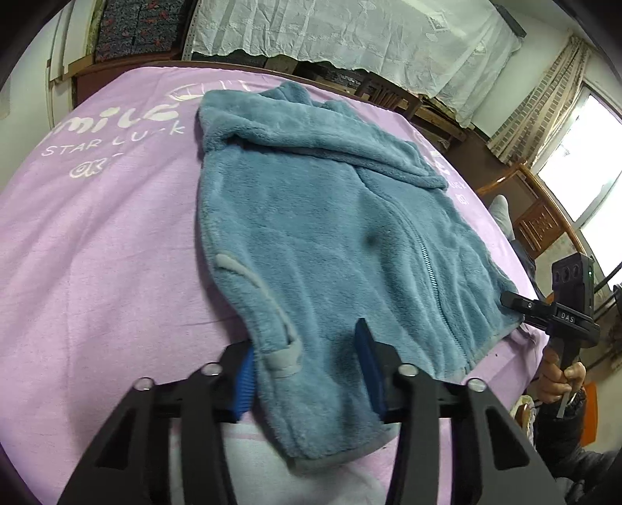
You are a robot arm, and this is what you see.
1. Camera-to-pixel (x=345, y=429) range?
0.091m
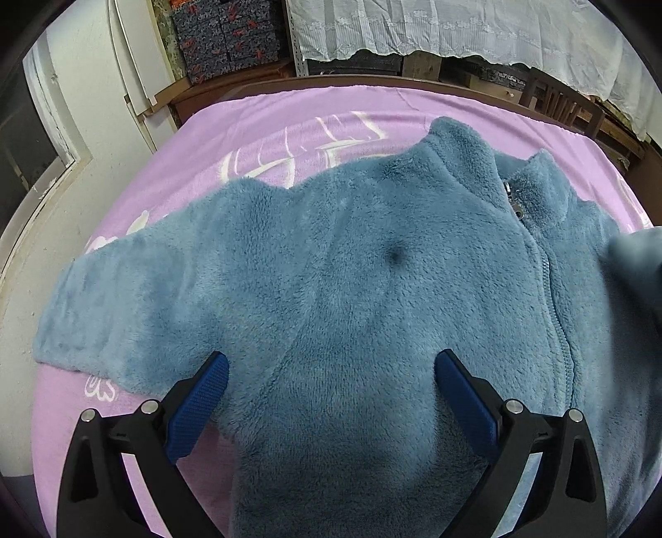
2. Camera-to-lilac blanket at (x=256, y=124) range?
0.271m
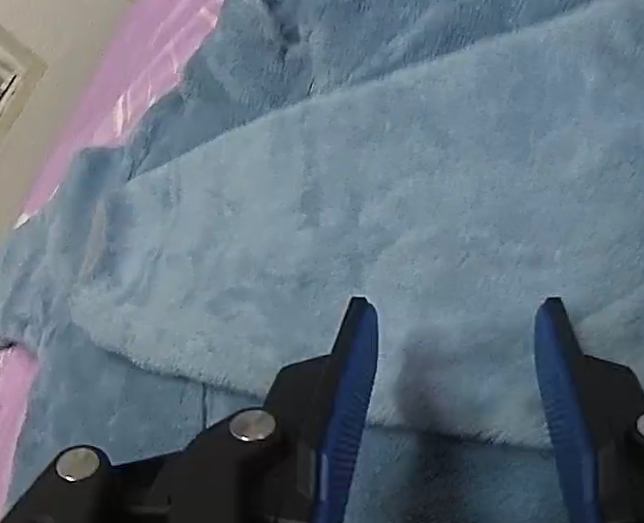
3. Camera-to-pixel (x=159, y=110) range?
0.348m
